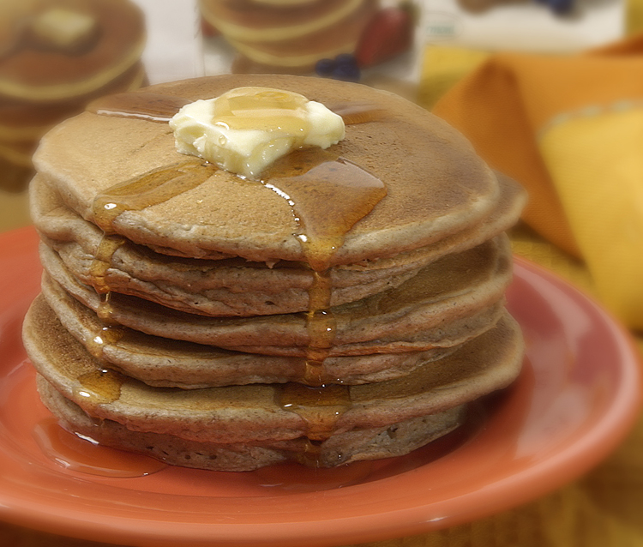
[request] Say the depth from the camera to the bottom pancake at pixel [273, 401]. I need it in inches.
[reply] around 10.6 inches
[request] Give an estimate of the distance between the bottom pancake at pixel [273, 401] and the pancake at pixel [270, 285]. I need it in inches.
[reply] around 1.2 inches
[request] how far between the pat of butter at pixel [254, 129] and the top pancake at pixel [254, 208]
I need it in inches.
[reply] around 0.8 inches
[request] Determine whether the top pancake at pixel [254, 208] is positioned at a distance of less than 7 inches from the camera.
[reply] no
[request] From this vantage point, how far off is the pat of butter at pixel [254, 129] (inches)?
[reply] around 10.5 inches
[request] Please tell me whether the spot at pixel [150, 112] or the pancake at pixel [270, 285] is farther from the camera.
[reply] the spot at pixel [150, 112]
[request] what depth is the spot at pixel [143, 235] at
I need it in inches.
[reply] around 10.1 inches
